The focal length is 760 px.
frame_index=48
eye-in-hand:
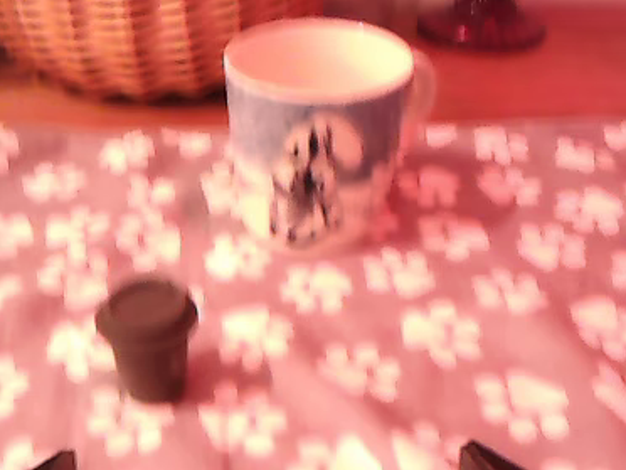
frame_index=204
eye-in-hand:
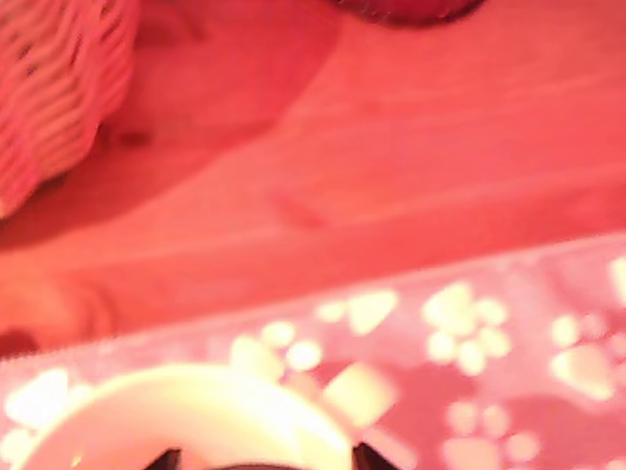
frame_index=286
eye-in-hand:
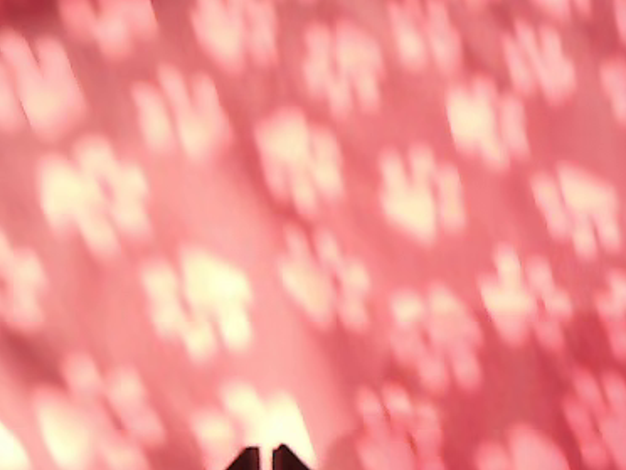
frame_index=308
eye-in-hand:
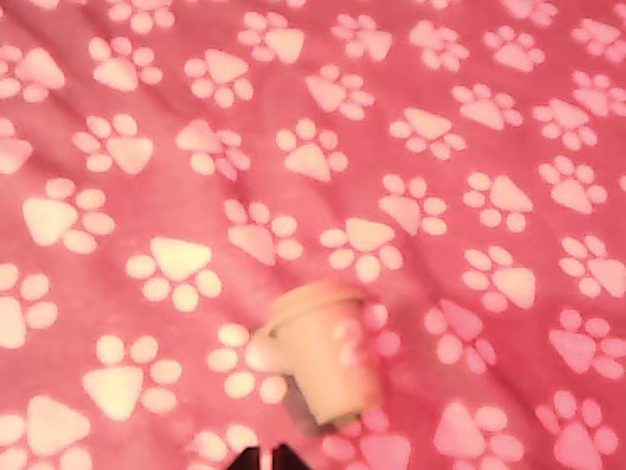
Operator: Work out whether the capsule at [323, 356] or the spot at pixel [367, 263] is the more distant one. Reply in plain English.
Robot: The spot at pixel [367, 263] is deeper.
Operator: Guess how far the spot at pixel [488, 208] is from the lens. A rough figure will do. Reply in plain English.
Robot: 36cm from the camera.
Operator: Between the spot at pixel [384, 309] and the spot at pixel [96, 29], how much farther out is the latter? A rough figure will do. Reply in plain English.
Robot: The spot at pixel [96, 29] sits 5cm further back.
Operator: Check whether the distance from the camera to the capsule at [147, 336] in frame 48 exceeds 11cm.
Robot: yes
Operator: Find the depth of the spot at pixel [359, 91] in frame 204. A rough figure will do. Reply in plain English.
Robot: The camera is 32cm from the spot at pixel [359, 91] in frame 204.
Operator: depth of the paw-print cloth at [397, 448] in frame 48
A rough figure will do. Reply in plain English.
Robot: The depth is 27cm.
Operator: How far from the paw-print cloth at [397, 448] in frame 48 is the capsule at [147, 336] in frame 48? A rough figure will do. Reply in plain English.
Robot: That's roughly 10cm.
